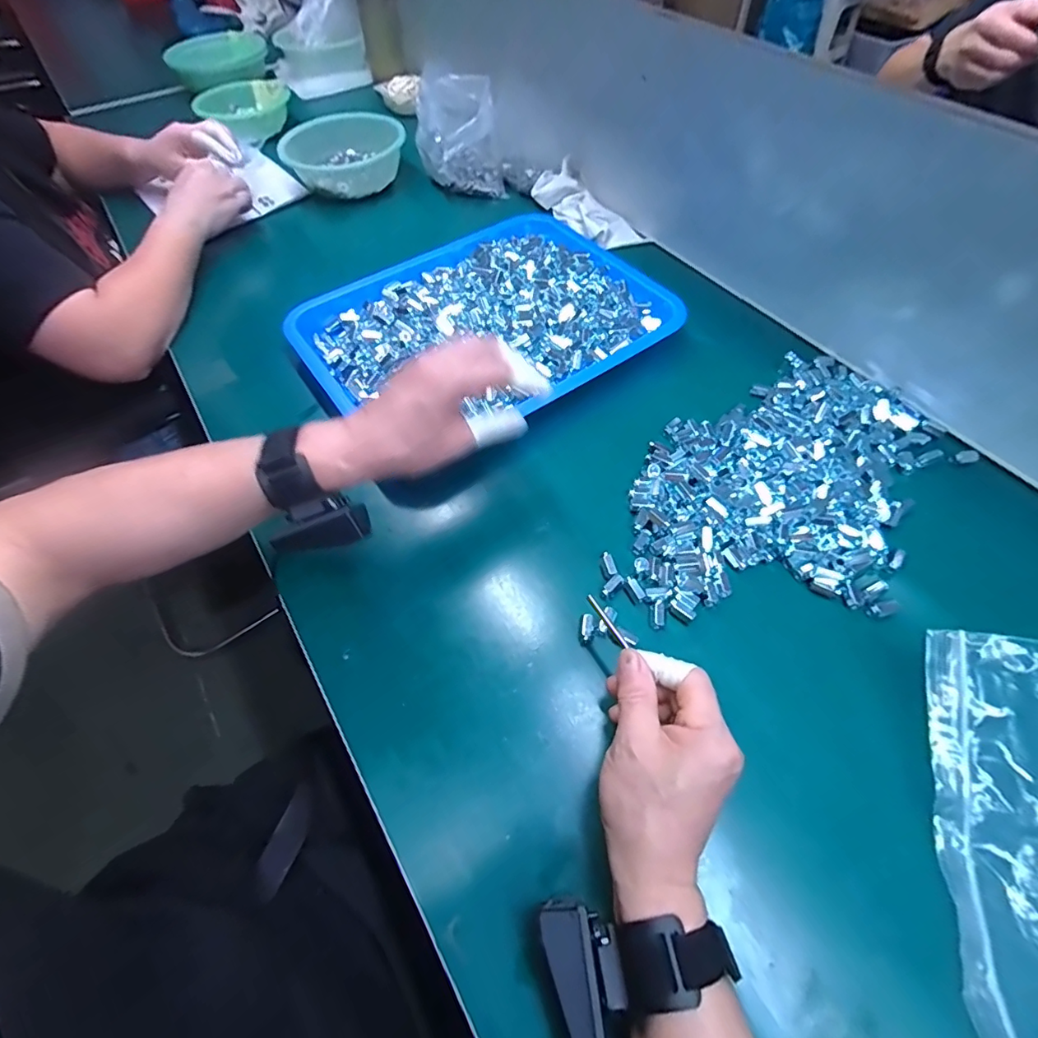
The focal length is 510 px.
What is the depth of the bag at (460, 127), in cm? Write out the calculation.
Edge pixels: (447, 73), (465, 194)
Real span ≈ 18.4 cm
Apparent span = √((465 − 447)² + (194 − 73)²) = 122 px
Distance from the camera = focal length × real span / apparent span = 510 × 18.4 / 122 = 76.9 cm
